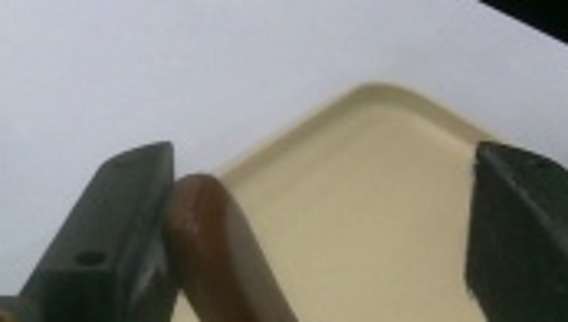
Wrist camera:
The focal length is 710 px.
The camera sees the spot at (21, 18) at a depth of 34.7 cm.
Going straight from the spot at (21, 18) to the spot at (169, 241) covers 29.9 cm.
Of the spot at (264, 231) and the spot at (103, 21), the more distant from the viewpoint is the spot at (103, 21).
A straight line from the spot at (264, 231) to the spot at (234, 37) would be 15.9 cm long.
